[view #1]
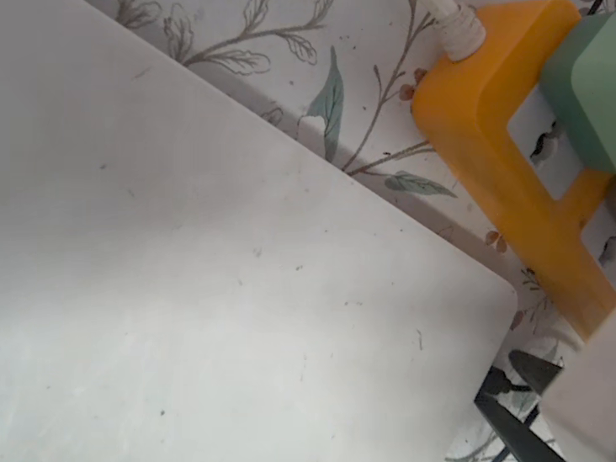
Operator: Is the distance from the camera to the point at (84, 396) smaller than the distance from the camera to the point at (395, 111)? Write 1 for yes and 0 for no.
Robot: 1
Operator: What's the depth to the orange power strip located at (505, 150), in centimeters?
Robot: Depth: 16.1 cm.
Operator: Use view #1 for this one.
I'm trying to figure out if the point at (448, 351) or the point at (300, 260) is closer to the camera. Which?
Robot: The point at (300, 260), by the look of it.
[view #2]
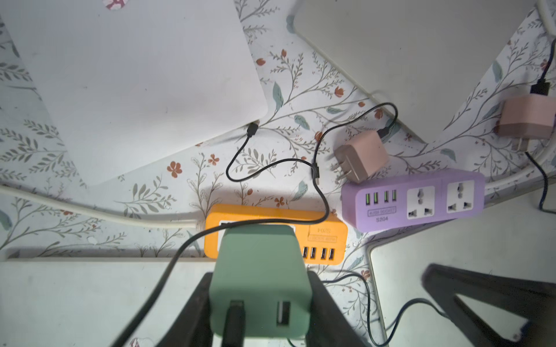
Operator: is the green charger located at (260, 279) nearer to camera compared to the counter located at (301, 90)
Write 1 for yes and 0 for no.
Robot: 1
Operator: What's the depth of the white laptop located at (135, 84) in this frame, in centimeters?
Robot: The camera is 19.0 cm from the white laptop located at (135, 84).
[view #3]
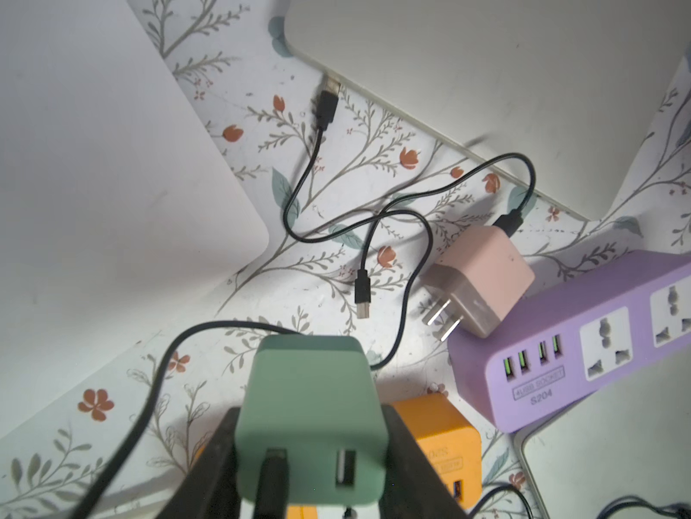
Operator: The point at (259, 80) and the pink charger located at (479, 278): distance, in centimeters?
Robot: Estimated: 14.3 cm.
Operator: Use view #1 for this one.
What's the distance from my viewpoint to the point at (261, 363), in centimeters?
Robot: 15.6 cm from the camera.
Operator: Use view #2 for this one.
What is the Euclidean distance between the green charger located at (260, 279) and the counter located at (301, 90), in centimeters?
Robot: Approximately 19.1 cm.
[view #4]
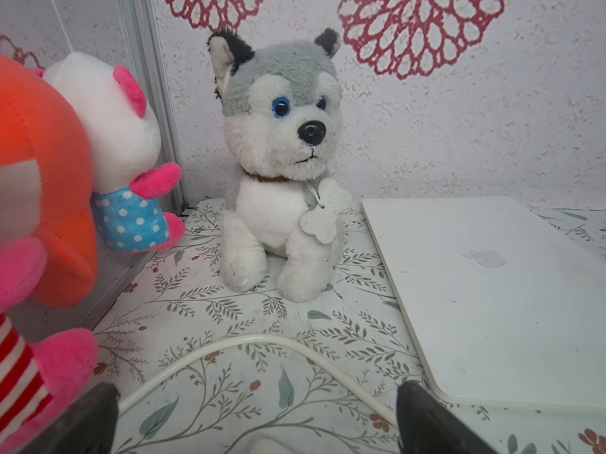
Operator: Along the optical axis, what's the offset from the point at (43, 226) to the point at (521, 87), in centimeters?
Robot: Close to 24.6 cm.
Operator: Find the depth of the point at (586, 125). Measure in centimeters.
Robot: Depth: 44.1 cm.
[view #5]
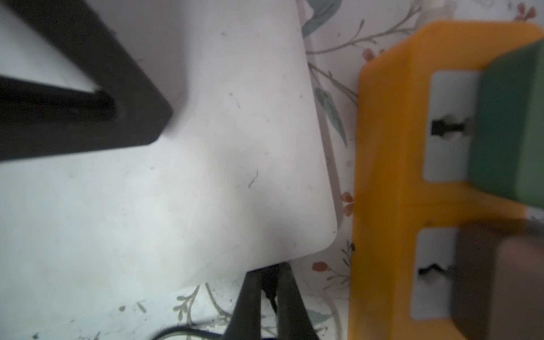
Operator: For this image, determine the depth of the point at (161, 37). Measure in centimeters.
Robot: About 6.9 cm from the camera.
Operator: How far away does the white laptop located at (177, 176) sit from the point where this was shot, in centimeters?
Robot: I'd estimate 7.6 cm.
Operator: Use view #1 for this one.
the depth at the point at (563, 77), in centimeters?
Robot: Around 15.2 cm.
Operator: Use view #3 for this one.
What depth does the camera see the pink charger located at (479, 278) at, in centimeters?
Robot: I'd say 15.7 cm.
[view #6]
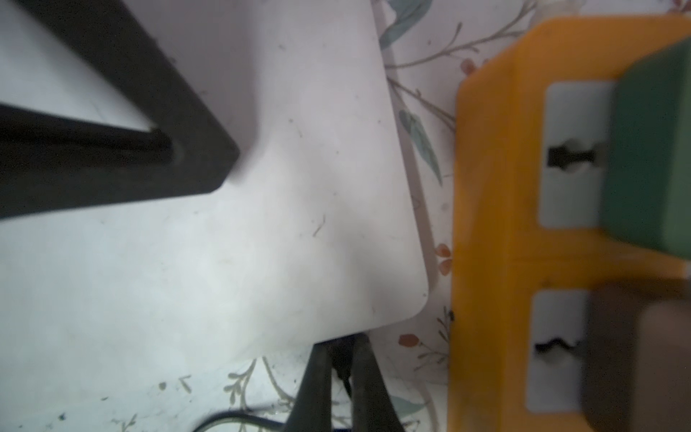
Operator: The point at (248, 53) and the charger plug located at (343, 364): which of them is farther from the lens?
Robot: Looks like the charger plug located at (343, 364).
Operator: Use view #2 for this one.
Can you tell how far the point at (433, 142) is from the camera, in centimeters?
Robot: It's roughly 23.2 cm from the lens.
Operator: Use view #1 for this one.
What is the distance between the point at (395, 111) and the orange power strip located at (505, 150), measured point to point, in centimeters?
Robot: Roughly 3.6 cm.
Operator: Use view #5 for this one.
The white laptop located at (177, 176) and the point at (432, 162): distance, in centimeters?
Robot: Somewhere around 9.3 cm.
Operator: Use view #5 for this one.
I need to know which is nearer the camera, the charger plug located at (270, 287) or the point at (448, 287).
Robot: It's the point at (448, 287).
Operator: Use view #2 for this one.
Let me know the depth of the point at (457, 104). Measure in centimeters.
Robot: I'd estimate 21.3 cm.
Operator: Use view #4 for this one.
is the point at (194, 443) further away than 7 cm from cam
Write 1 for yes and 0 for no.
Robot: 1
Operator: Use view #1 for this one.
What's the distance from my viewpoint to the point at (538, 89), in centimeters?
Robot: About 16.1 cm.
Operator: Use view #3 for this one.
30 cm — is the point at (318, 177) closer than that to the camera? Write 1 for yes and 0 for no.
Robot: 1
